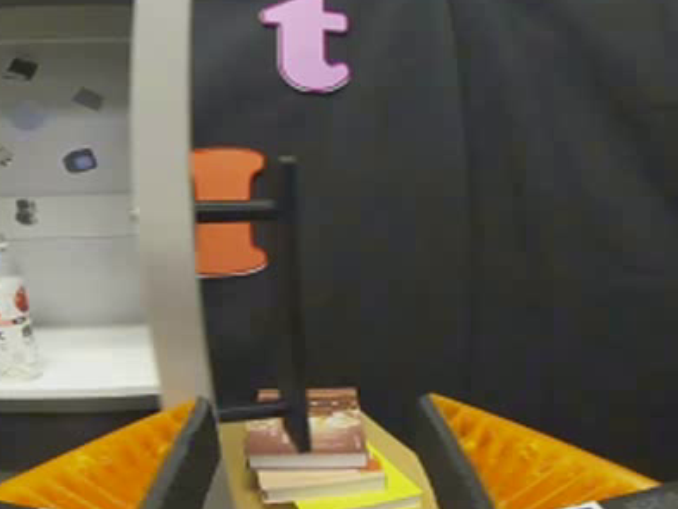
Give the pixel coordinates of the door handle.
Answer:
[285, 295]

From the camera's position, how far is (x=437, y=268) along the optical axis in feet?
3.910

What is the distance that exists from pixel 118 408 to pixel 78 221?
0.361 metres

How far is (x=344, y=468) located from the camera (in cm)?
60.5

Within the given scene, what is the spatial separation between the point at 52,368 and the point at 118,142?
39.0 centimetres

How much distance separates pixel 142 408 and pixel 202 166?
52.7 cm

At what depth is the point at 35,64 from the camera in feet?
2.239

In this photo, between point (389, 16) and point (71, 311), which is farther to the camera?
point (389, 16)

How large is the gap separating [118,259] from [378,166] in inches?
23.24

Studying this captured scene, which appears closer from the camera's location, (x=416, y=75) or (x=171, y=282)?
(x=171, y=282)

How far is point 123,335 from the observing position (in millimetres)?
737

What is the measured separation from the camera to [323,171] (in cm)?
109.7

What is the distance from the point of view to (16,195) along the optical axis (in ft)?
2.292

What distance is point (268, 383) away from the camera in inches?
42.41

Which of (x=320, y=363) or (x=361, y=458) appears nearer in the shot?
(x=361, y=458)

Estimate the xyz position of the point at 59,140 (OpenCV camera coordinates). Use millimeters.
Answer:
(-413, -183, 717)

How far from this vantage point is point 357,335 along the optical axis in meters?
1.137

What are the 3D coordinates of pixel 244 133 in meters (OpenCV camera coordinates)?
(-0.188, -0.271, 1.050)
